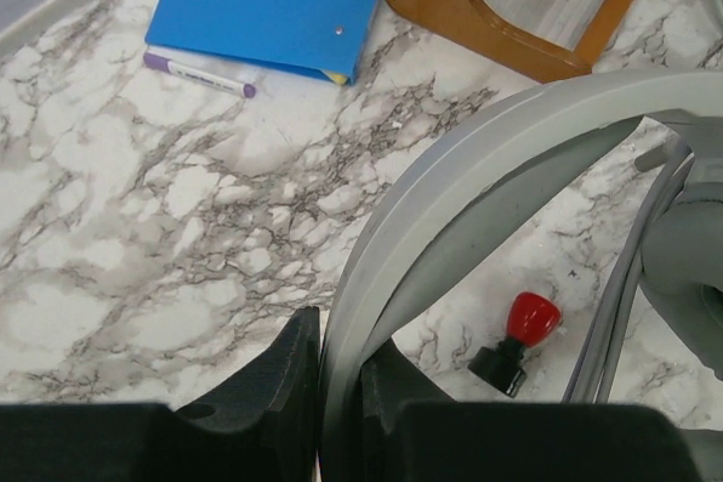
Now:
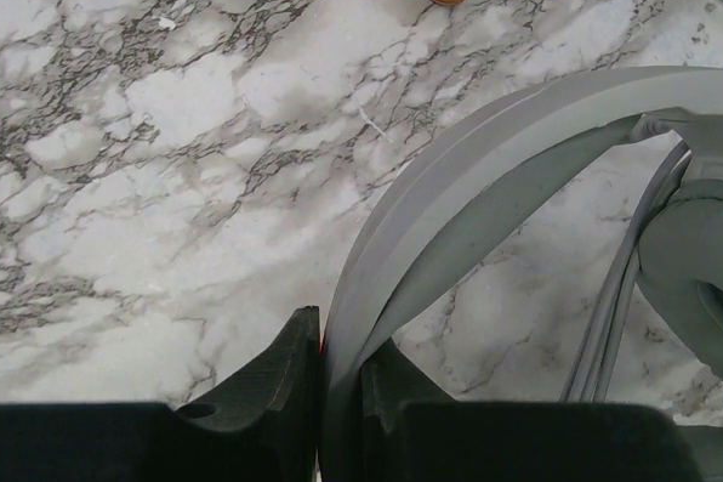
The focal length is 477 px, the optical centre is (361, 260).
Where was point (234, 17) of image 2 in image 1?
[437, 116]
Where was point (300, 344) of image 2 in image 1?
on the gripper
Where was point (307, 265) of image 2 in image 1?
[494, 262]
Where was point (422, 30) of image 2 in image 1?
hidden
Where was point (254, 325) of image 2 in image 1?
[461, 303]
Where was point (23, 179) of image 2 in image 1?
[315, 221]
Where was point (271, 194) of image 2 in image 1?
hidden
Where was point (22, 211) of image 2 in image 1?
[315, 240]
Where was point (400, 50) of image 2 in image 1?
hidden
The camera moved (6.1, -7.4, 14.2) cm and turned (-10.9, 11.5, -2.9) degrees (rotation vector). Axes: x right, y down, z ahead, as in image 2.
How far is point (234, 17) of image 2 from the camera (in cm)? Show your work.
In image 1: (437, 116)
Lens distortion: small
Corrected for the turn = (437, 116) rotated by (10.9, -11.5, 2.9) degrees = (353, 14)
Shift in x = 353 − 234 = 119 px
Pixels from centre = 353 − 361 = -8 px
Depth = (focal length × move right − pixels from centre × move ahead) ÷ shift = (477 × 6.1 − (-8) × 14.2) ÷ 119 = (2909.7 − (-113.6)) ÷ 119 = 3023.3 ÷ 119 = 25.4 cm
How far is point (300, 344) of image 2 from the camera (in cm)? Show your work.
In image 1: it moves with the camera, so can't triangulate
Depth ≈ 10.9 cm
